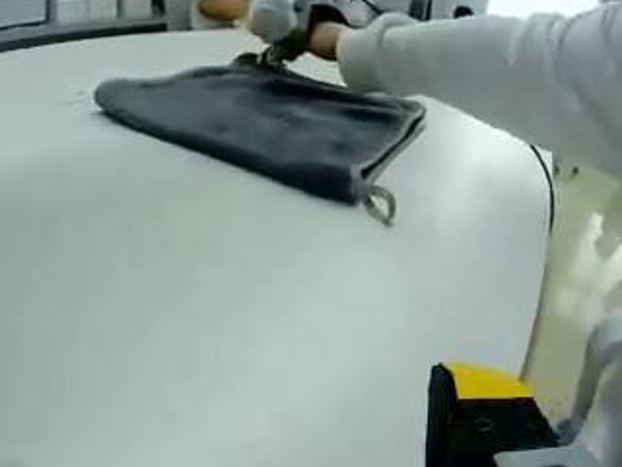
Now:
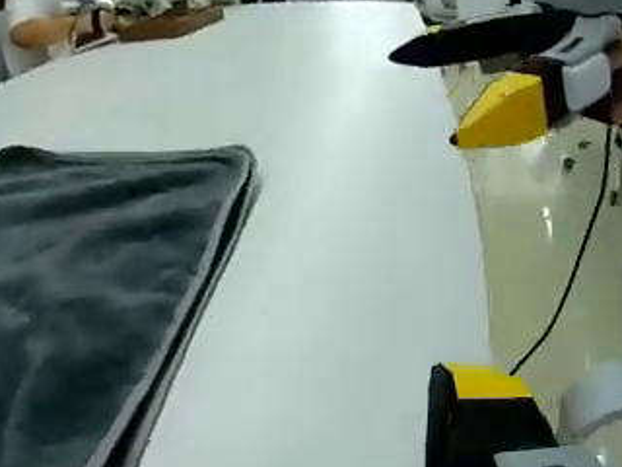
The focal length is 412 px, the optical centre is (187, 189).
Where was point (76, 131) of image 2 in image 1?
hidden
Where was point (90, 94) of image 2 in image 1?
hidden
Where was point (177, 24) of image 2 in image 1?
hidden
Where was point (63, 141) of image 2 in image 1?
hidden
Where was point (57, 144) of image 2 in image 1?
hidden
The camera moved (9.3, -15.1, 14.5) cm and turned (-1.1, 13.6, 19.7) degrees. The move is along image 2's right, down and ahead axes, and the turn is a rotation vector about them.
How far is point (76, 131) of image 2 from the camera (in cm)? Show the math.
In image 1: hidden, so can't triangulate
Depth by eye ≈ 59.6 cm
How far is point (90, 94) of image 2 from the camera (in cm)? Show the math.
In image 1: hidden, so can't triangulate
Depth by eye ≈ 77.7 cm
